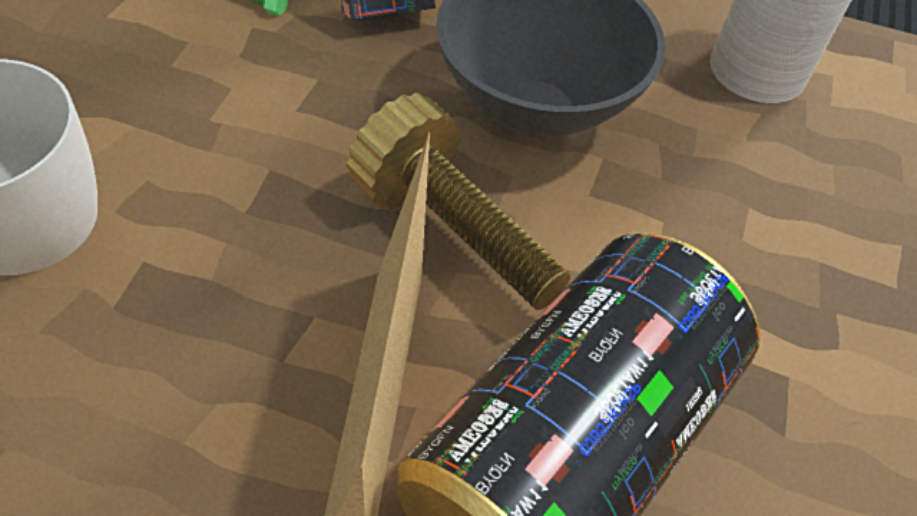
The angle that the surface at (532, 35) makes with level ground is 52°.
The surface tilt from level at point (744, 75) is 90°.
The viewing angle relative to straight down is 36°.
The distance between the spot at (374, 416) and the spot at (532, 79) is 24.1 cm.
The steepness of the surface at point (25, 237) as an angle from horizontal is 84°.
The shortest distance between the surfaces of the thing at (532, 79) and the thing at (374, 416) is 6.4 cm.
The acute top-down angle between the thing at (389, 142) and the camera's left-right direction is 49°.
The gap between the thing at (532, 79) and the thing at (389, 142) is 1.3 cm.
